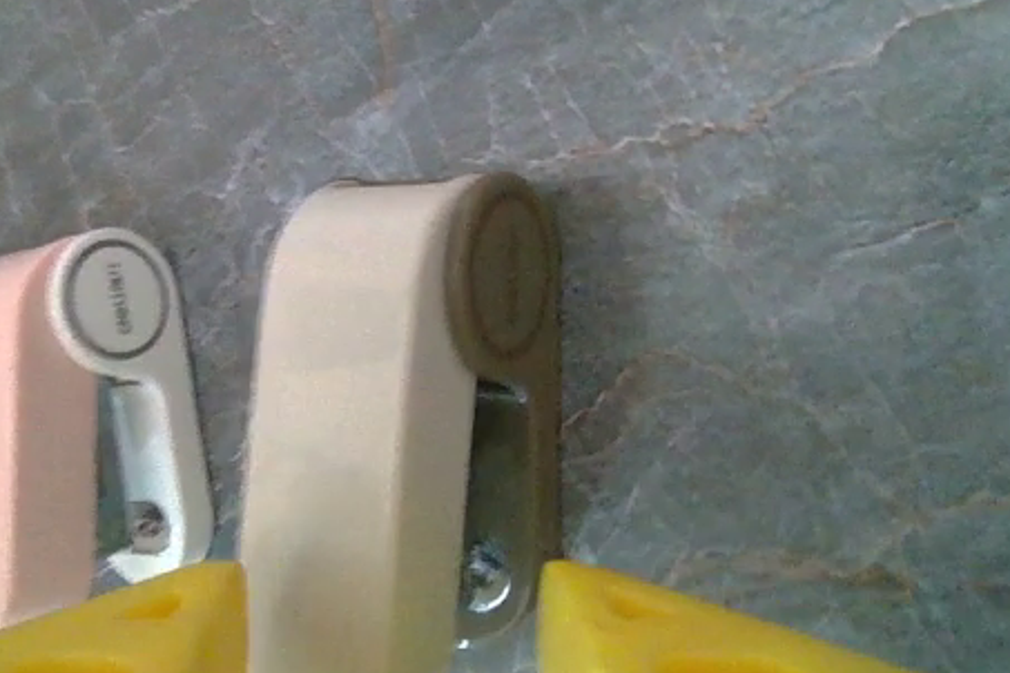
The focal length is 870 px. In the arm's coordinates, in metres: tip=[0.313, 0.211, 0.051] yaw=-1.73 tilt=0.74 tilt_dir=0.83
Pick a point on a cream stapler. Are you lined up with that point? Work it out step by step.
Cream stapler: at (348, 464)
Spot straight below the gripper: (396, 603)
Gap right in the image ~ -0.005 m
Gap up in the image ~ 0.015 m
Image right, in the arm's axes = (cos(yaw), sin(yaw)) = (cos(-1.73), sin(-1.73)) = (-0.159, -0.987)
Image up, in the arm's axes = (-sin(yaw), cos(yaw)) = (0.987, -0.159)
Move = gap right * image right + gap up * image up = -0.005 * (-0.159, -0.987) + 0.015 * (0.987, -0.159) = (0.016, 0.003) m
Target = tip + move = (0.313, 0.211) + (0.016, 0.003) = (0.329, 0.214) m
Length of the move = sqrt(0.016**2 + 0.003**2) = 0.016 m
Lined up (within 0.02 m)? 0.016 < 0.02, so yes
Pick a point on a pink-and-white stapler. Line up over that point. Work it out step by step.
Pink-and-white stapler: at (14, 417)
Spot straight below the gripper: (396, 603)
Gap right in the image ~ -0.072 m
Gap up in the image ~ 0.011 m
Image right, in the arm's axes = (cos(yaw), sin(yaw)) = (cos(-1.73), sin(-1.73)) = (-0.159, -0.987)
Image up, in the arm's axes = (-sin(yaw), cos(yaw)) = (0.987, -0.159)
Move = gap right * image right + gap up * image up = -0.072 * (-0.159, -0.987) + 0.011 * (0.987, -0.159) = (0.022, 0.069) m
Target = tip + move = (0.313, 0.211) + (0.022, 0.069) = (0.335, 0.280) m
Length of the move = sqrt(0.022**2 + 0.069**2) = 0.072 m
Already lined up (within 0.02 m)? 0.072 >= 0.02, so no
